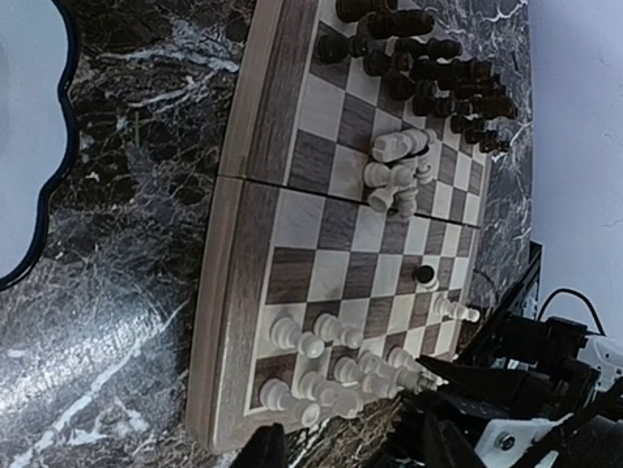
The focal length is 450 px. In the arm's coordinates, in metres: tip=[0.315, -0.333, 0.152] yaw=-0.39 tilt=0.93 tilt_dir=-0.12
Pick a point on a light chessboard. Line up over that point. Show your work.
Light chessboard: pixel (297, 246)
Spot straight below the gripper: (106, 296)
Error right in the image ≈ 0.094 m
Error up in the image ≈ 0.006 m
Image right, in the arm's axes = (cos(yaw), sin(yaw)) = (cos(-0.39), sin(-0.39)) = (0.925, -0.380)
Image up, in the arm's axes = (-sin(yaw), cos(yaw)) = (0.380, 0.925)
Move = error right × image right + error up × image up = 0.094 × (0.925, -0.380) + 0.006 × (0.380, 0.925) = (0.089, -0.030) m
New position = tip + move = (0.315, -0.333) + (0.089, -0.030) = (0.404, -0.363) m
Length of the move = √(0.089² + (-0.030)²) = 0.094 m
Lined up before the move (within 0.02 m)? 0.094 ≥ 0.02, so no
